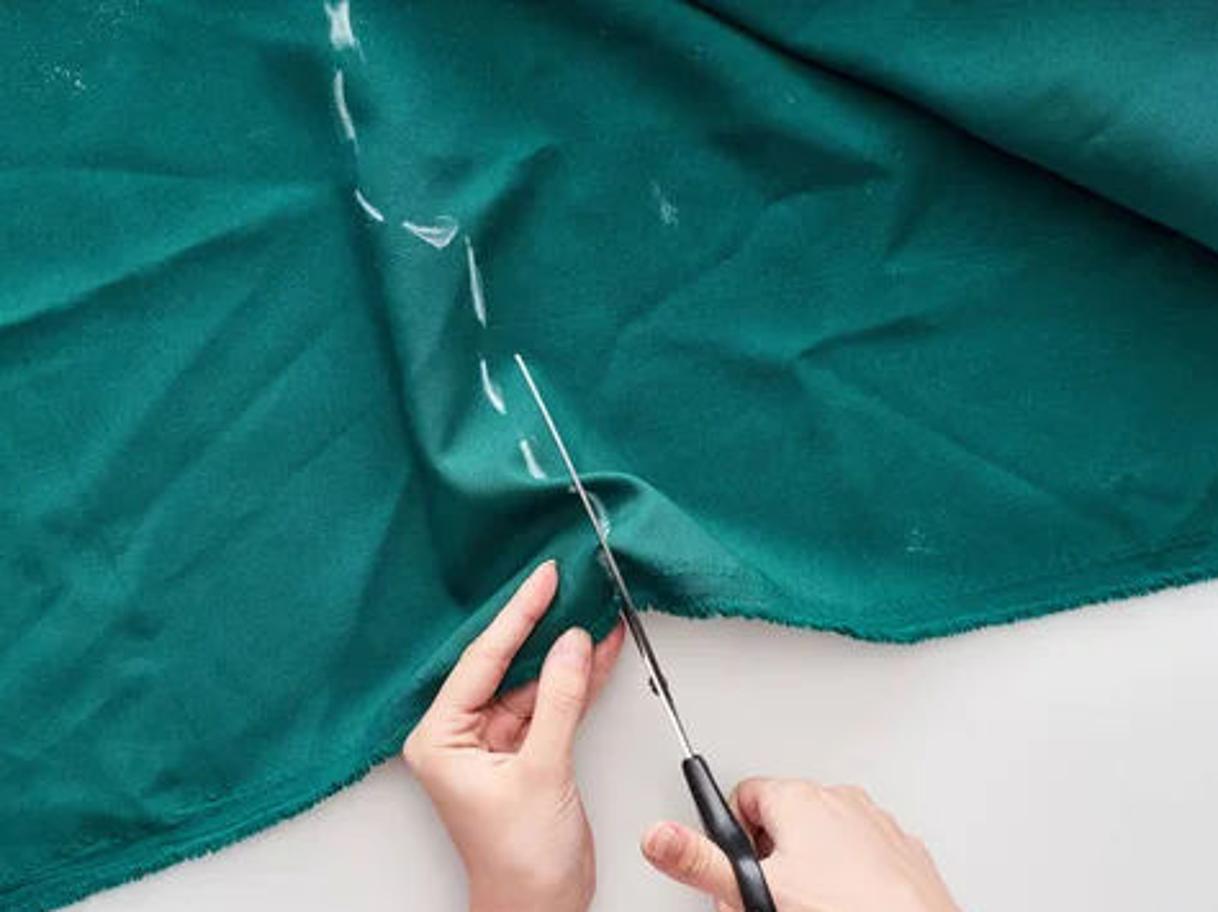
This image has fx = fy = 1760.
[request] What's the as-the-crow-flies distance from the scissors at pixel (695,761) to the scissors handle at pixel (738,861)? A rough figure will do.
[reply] About 4 centimeters.
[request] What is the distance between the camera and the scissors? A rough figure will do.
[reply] About 71 centimeters.
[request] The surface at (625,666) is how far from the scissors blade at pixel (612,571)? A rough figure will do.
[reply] About 5 centimeters.
